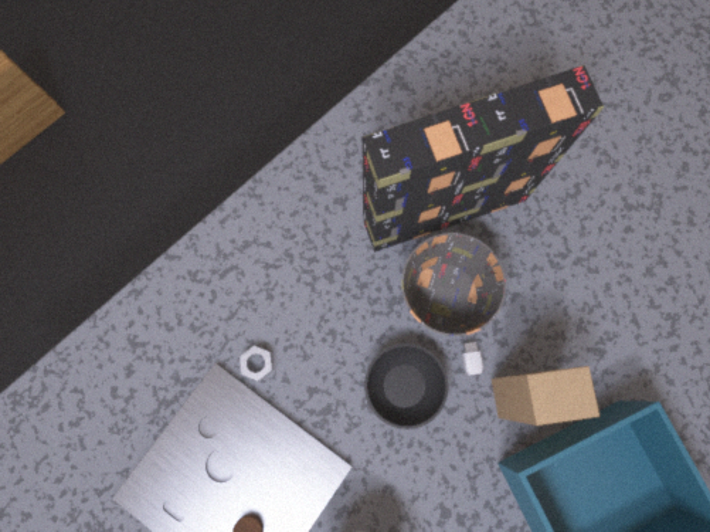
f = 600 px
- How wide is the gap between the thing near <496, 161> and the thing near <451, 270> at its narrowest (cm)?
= 2
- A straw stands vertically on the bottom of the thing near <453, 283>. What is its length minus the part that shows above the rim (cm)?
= 8
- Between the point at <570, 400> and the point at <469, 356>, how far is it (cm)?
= 15
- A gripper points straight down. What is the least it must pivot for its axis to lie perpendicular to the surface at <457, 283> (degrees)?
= 0
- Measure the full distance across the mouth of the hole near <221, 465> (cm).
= 3
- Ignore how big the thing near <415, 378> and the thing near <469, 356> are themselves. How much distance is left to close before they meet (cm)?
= 3
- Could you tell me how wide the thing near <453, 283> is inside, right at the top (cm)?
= 10
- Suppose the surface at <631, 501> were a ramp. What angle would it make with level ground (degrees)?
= 0
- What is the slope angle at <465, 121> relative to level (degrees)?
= 0
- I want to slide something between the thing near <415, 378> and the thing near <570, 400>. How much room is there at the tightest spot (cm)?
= 5
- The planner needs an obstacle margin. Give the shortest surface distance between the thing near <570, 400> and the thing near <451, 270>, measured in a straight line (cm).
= 5
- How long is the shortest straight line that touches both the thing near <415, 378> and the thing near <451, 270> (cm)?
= 2
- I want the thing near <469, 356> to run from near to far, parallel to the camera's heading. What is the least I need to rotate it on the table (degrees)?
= 3
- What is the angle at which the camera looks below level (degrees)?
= 78
